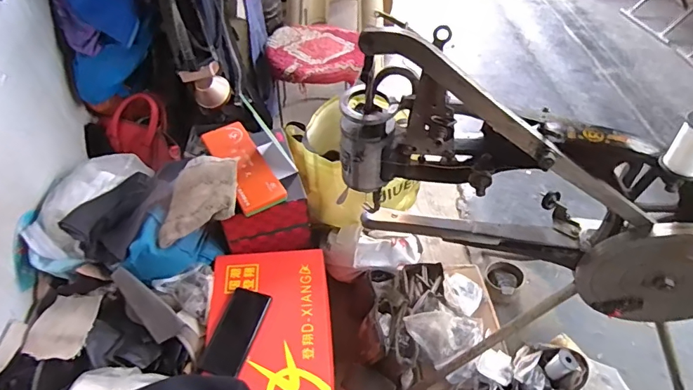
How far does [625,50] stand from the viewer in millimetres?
1424

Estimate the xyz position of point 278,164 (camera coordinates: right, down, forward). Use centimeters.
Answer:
(-12.9, -5.7, 87.1)

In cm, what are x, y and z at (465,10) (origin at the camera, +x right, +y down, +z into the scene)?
(39.7, -61.4, 154.6)

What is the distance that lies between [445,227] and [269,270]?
1.294 ft

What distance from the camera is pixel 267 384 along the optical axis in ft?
2.346

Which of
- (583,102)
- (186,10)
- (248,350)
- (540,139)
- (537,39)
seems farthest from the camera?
(537,39)

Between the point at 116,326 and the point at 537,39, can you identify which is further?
the point at 537,39

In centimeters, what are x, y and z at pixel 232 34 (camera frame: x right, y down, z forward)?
(-24.2, -34.1, 97.7)

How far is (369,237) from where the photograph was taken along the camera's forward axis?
2.917 ft

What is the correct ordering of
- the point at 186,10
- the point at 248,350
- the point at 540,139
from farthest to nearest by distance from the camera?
the point at 186,10 → the point at 248,350 → the point at 540,139

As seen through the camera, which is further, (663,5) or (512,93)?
(663,5)

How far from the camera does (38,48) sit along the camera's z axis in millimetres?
865

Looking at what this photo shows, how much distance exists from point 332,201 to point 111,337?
448 mm

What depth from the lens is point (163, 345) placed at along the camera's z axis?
763 mm

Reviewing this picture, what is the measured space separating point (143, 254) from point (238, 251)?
0.553 feet

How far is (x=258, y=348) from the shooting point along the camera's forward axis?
75.0cm

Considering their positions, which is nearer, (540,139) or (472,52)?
(540,139)

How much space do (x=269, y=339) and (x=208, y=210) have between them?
0.242 m

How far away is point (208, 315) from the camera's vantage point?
30.78 inches

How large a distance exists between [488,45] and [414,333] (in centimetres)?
100.1

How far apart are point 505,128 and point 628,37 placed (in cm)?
135.6

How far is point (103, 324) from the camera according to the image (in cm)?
75.0

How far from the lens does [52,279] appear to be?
80.4cm
